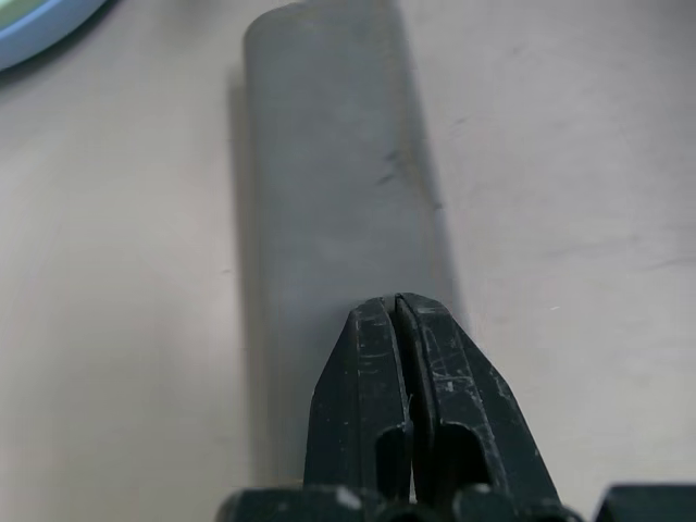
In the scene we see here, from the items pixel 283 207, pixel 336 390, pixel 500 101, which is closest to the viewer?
pixel 336 390

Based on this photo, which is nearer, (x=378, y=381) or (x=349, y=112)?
(x=378, y=381)

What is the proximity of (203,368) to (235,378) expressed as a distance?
0.01 metres

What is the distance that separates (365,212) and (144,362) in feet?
0.28

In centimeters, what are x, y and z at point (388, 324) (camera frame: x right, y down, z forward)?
(0.7, 1.1, 7.8)

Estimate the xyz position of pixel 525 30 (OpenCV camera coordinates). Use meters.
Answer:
(0.064, -0.084, 0.152)

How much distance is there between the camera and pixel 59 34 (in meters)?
0.17

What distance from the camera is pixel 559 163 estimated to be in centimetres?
13.8

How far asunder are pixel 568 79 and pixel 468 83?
1.39 inches

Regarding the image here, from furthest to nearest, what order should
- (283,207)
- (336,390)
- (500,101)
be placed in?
(500,101) → (283,207) → (336,390)

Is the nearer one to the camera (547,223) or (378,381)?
(378,381)

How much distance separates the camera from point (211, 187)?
14.4 centimetres

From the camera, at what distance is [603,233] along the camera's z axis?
132 mm

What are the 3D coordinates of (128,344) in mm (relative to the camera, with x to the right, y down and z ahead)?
(-70, 26, 136)

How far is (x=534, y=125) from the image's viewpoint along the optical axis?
142 mm

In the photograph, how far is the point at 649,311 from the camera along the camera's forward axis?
125 mm

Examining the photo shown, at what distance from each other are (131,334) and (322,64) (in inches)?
4.05

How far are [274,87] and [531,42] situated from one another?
0.09 meters

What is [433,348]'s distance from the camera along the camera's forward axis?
71mm

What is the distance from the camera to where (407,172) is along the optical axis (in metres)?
0.11

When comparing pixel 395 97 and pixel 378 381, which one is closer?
pixel 378 381

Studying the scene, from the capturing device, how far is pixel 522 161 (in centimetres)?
13.8

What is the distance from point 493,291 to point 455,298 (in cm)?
1.6
